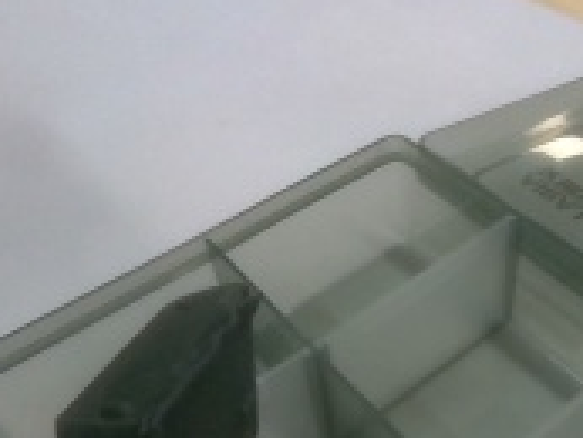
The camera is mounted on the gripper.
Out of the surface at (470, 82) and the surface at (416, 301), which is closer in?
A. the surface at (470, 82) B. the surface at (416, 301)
B. the surface at (416, 301)
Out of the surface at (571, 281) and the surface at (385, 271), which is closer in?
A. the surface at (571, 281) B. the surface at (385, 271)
A. the surface at (571, 281)
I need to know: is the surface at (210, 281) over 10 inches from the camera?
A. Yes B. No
B. No
